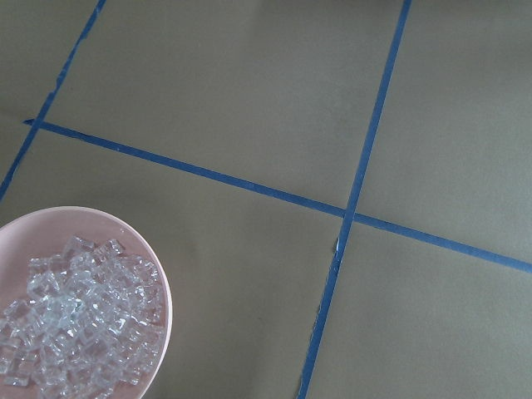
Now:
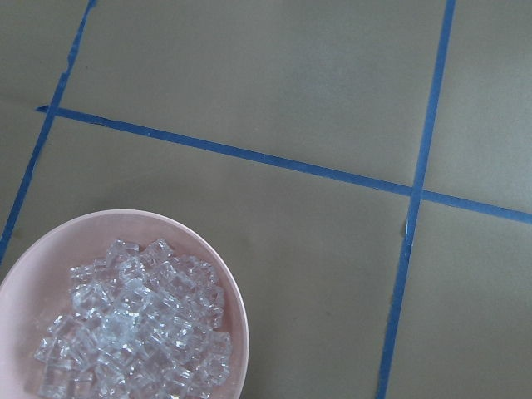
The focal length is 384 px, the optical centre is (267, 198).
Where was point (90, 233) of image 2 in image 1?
[48, 227]
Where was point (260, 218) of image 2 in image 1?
[208, 228]
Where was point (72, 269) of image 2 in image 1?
[32, 260]
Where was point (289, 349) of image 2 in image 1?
[221, 349]
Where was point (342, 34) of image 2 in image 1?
[296, 74]
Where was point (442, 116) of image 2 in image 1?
[377, 150]
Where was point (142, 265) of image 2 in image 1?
[94, 260]
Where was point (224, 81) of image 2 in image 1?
[189, 108]
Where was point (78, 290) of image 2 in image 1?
[34, 278]
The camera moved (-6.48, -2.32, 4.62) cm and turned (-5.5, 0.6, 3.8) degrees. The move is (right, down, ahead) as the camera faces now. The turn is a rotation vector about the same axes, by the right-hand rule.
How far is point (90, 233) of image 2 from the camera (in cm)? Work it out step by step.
In image 1: (48, 227)
Lens distortion: small
With the camera's turn undone = (48, 227) rotated by (5.5, -0.6, -3.8) degrees = (45, 205)
Shift in x = 45 - 90 = -45 px
Pixels from centre = 45 - 267 = -222 px
Depth = (focal length * move right - pixels from centre * move ahead) / shift = (384 * (-6.48) - (-222) * 4.62) / (-45) = (-2488.32 - (-1025.64)) / (-45) = -1462.68 / (-45) = 32.5 cm
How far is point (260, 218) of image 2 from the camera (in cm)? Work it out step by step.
In image 1: (208, 228)
Lens distortion: small
With the camera's turn undone = (208, 228) rotated by (5.5, -0.6, -3.8) degrees = (205, 195)
Shift in x = 205 - 260 = -55 px
Pixels from centre = 205 - 267 = -62 px
Depth = (focal length * move right - pixels from centre * move ahead) / shift = (384 * (-6.48) - (-62) * 4.62) / (-55) = (-2488.32 - (-286.44)) / (-55) = -2201.88 / (-55) = 40.0 cm
